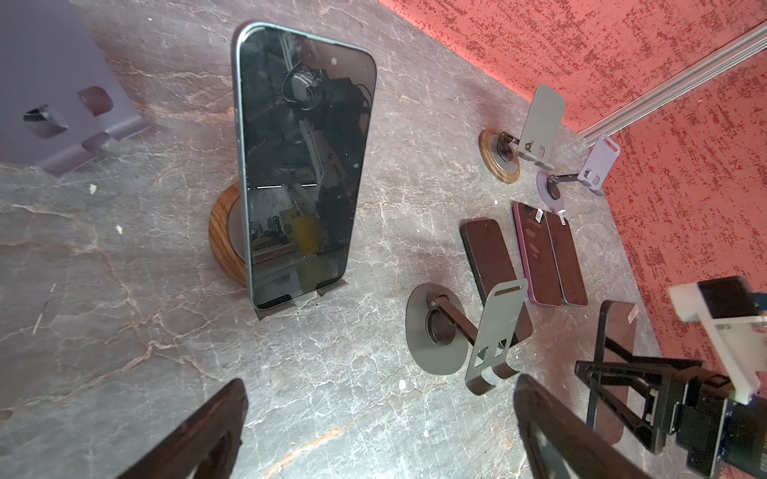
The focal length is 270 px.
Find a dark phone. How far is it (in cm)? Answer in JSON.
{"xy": [303, 166], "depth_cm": 14.4}
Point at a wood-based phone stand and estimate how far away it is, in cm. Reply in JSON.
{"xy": [226, 236], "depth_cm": 19.3}
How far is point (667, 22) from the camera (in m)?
0.494
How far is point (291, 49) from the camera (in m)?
0.114
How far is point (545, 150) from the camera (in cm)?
40.5
